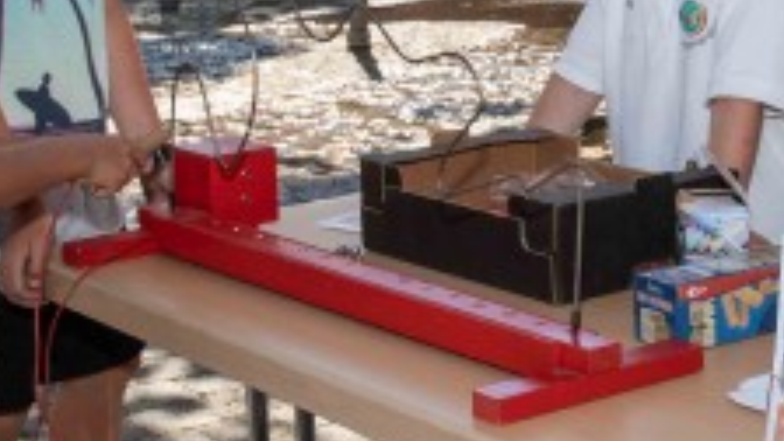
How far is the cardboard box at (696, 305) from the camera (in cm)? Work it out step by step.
Endpoints: (632, 310), (777, 294)
Actual size ~ 18.0 cm
Size in the image = sqrt((777 - 632)**2 + (310 - 294)**2) = 146 px
Focal length ~ 2100 px
Depth = focal length * actual size / size in the image = 2100 * 18.0 / 146 = 258.9 cm
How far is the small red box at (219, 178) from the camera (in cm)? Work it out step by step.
Endpoints: (172, 183), (278, 183)
Actual size ~ 16.4 cm
Size in the image = 278 - 172 = 106 px
Depth = focal length * actual size / size in the image = 2100 * 16.4 / 106 = 324.9 cm
